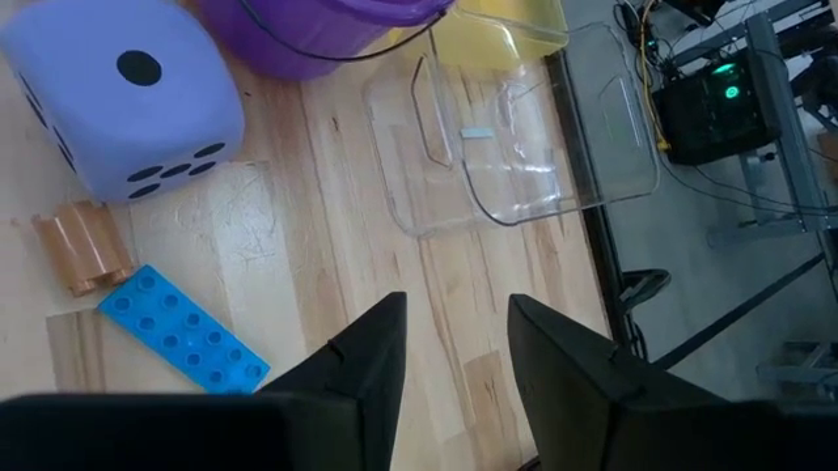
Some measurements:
Q1. Turn this photo upside down. Is the gripper then to the left or right of the purple die at (125, 90)? Return JSON.
A1. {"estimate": "left"}

Q2. If you stood opposite the camera facing the lens, which side is the small brown cylinder at (80, 246) on, left or right? Return JSON.
A2. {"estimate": "right"}

Q3. Gripper yanks the purple die at (125, 90) sideways, camera view: which way does it go, left or right? Return JSON.
A3. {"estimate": "right"}

Q4. If the items were listed from top to bottom as they appear in the image, would the purple die at (125, 90) come before the small brown cylinder at (80, 246)? Return JSON.
A4. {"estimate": "yes"}

Q5. If the image is revealed gradually from the bottom up, which of the small brown cylinder at (80, 246) or the studded blue brick at (183, 326) appears first? Return JSON.
A5. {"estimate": "the studded blue brick"}

